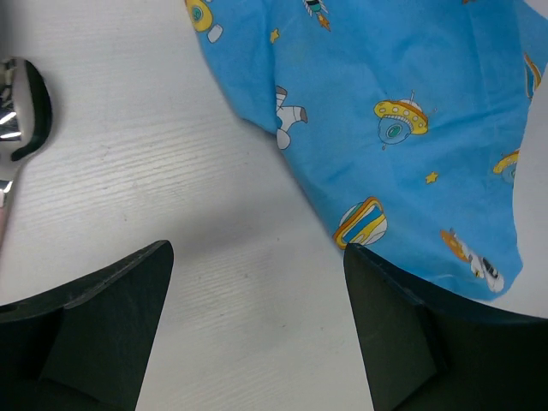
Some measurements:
camera depth of the spoon at pixel x=26, y=107: 20.6 centimetres
depth of the spot at pixel x=323, y=108: 26.4 centimetres
z offset the spot at pixel x=358, y=109 from the spot at pixel x=23, y=338: 21.0 centimetres
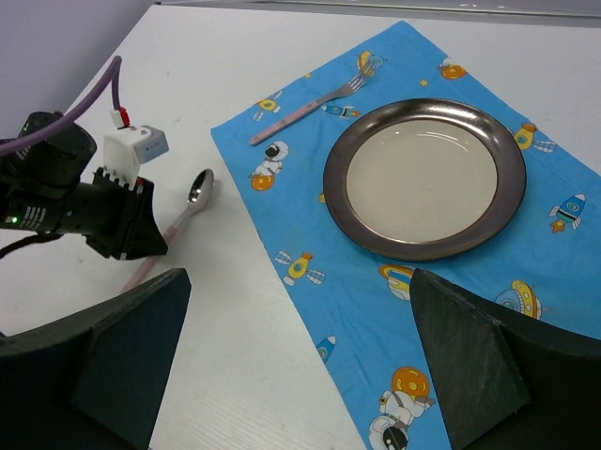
camera depth of the spoon at pixel x=194, y=194: 51.9 centimetres
depth of the spot at pixel x=296, y=98: 57.4 centimetres
